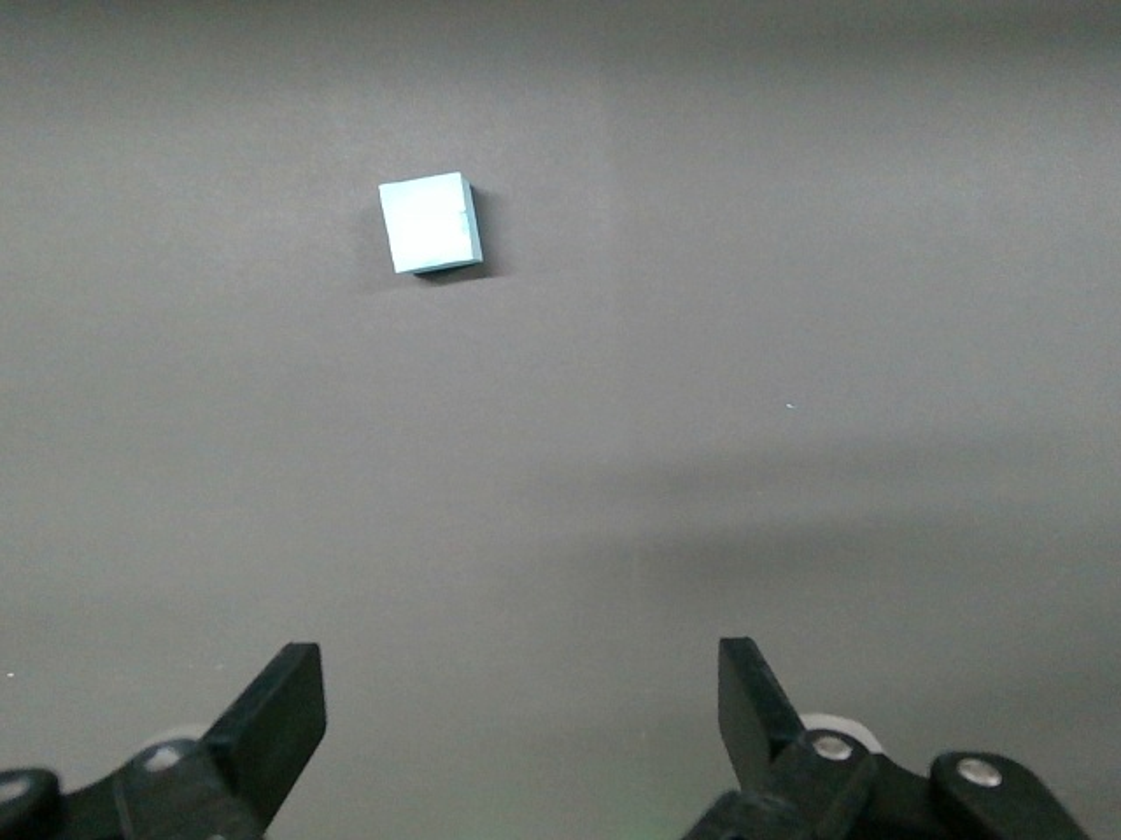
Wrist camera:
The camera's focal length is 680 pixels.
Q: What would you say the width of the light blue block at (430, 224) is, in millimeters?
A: 64
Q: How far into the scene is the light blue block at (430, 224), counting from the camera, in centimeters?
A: 48.5
